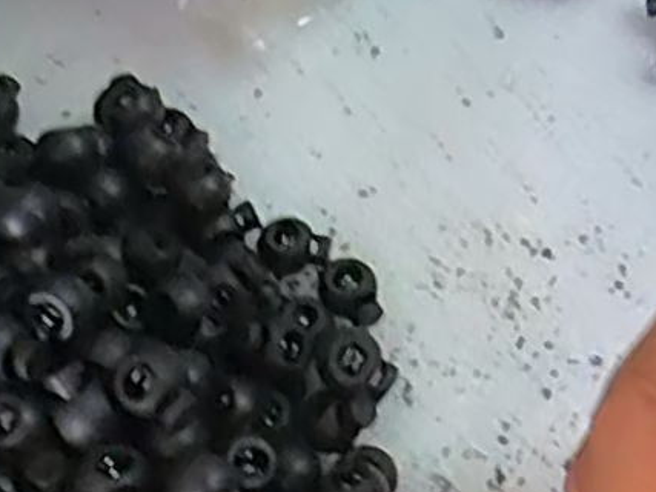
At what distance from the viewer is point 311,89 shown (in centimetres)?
32.3

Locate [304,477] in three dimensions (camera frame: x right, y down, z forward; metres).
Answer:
(-0.005, 0.055, 0.250)

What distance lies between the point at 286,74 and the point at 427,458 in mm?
129

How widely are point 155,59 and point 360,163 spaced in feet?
0.238

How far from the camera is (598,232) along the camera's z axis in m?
0.294

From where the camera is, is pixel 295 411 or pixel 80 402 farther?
pixel 295 411

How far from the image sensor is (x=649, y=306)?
27.9 cm

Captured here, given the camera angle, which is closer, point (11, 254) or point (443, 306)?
point (11, 254)

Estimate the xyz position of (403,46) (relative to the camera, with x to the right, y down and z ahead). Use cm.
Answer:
(2.4, -6.2, 33.1)

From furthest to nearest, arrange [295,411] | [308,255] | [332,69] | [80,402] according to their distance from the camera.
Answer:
[332,69]
[308,255]
[295,411]
[80,402]

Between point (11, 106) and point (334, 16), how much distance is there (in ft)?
0.330

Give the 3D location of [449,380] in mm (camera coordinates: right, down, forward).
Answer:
(32, 35, 272)

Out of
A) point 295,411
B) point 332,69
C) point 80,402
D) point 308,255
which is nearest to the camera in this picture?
point 80,402

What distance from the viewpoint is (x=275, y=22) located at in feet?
1.071

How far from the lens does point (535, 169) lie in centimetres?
30.4

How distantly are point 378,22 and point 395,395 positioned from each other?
0.416 ft

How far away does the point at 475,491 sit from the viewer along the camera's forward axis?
257mm

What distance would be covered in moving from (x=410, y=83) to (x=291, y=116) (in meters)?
0.038

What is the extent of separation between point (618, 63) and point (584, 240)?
6.5 centimetres

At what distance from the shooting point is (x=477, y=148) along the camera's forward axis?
308 millimetres

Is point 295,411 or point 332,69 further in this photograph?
point 332,69

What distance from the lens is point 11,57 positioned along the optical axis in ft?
1.097

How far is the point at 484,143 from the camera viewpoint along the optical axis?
0.309m
